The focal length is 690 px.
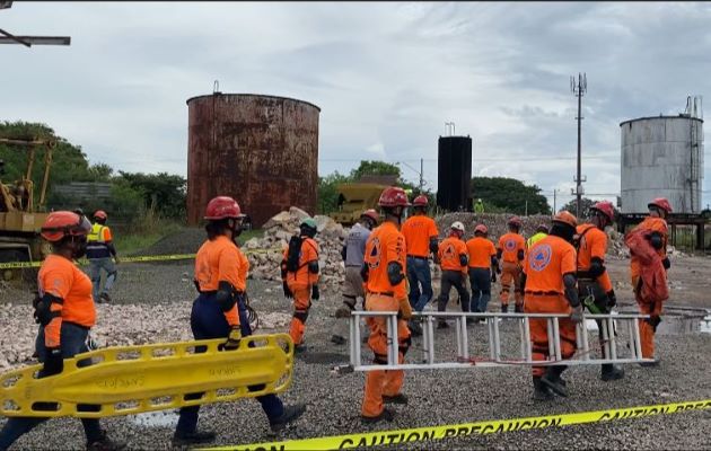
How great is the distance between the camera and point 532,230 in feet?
109

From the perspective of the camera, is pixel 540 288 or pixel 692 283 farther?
pixel 692 283

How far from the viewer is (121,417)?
19.4ft

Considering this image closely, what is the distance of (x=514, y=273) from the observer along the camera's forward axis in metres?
11.8

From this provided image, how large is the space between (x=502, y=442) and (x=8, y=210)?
1325 centimetres

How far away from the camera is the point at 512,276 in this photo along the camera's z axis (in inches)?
470

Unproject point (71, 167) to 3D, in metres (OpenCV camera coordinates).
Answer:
(-17.84, -3.65, 43.47)

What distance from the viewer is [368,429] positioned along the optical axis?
5531mm

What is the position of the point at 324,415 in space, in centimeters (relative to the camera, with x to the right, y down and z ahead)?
(-27, 163, 594)

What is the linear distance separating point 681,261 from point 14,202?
27560mm

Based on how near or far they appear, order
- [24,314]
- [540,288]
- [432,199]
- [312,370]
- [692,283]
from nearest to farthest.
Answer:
[540,288]
[312,370]
[24,314]
[692,283]
[432,199]

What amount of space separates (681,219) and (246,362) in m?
37.4

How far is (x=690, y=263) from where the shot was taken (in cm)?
3016

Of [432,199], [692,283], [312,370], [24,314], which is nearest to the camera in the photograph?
[312,370]

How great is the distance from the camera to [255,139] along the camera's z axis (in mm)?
30203

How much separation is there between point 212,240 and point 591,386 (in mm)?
4237

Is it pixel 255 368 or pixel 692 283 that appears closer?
pixel 255 368

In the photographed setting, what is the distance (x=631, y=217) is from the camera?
127 ft

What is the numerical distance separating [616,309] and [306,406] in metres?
9.93

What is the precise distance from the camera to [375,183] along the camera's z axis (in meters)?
27.7

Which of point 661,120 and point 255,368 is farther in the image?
point 661,120

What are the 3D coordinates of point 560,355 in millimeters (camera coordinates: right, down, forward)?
(1881, 1197, 6352)

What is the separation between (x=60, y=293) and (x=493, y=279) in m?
11.6
